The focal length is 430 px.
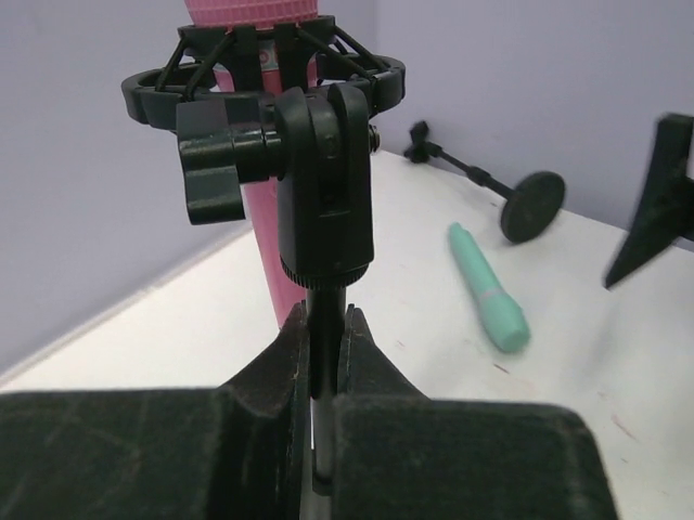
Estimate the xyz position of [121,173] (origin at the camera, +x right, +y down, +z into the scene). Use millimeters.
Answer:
(-276, -111, 511)

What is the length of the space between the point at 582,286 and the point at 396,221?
0.284m

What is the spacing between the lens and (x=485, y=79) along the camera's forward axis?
70.0 cm

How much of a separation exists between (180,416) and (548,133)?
0.765 meters

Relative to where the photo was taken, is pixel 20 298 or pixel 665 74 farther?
pixel 665 74

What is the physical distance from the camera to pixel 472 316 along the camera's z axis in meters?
0.525

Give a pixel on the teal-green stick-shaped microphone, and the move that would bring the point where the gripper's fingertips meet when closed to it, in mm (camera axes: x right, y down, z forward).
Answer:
(490, 290), offset (175, 12, 359)

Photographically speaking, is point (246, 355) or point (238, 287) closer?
point (246, 355)

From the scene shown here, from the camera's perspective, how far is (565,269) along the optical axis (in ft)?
1.918

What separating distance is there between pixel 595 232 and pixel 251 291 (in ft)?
1.716

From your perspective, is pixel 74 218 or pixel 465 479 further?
pixel 74 218

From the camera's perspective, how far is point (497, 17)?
641 mm

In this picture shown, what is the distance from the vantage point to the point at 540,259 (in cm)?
60.3

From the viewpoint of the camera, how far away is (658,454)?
1.278 feet

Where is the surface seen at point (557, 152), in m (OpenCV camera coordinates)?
(0.339, -0.184, 0.688)

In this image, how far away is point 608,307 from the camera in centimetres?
52.9

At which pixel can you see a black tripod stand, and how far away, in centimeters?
[326, 207], 8.9 centimeters

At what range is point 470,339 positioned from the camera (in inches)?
19.63

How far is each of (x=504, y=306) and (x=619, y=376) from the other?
139 mm
